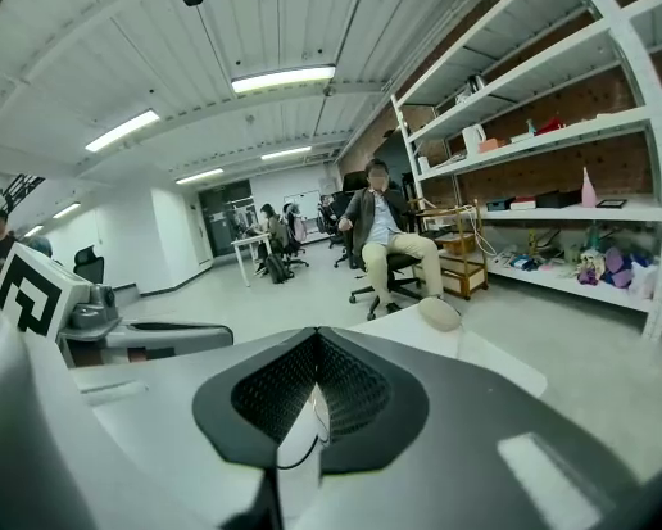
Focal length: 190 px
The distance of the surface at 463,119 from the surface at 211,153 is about 15 ft.
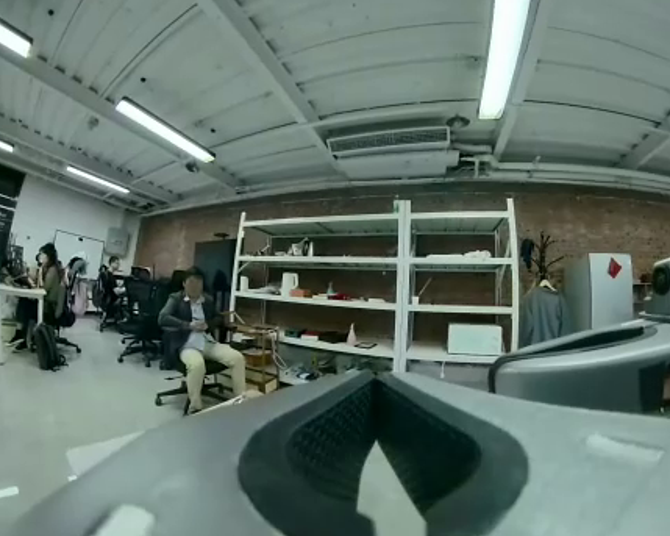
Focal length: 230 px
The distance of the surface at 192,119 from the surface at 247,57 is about 5 ft.
